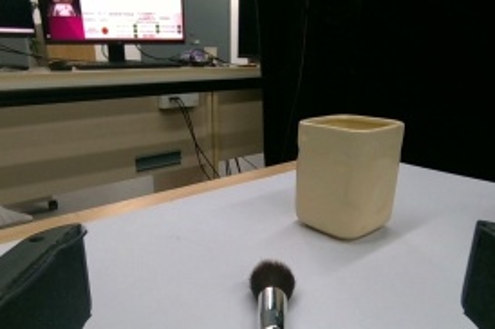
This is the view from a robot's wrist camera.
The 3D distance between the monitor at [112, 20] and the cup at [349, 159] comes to one hundred sixty-four centimetres.
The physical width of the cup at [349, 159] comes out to ten centimetres.
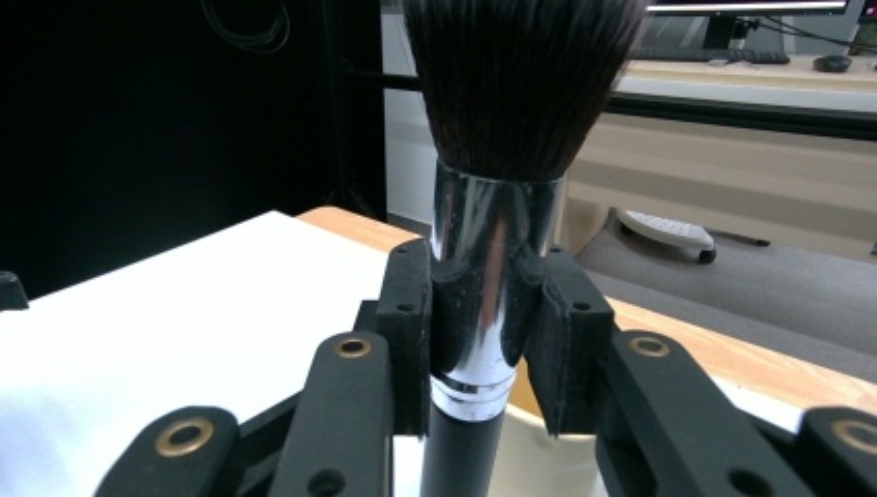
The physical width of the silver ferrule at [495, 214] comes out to two centimetres.
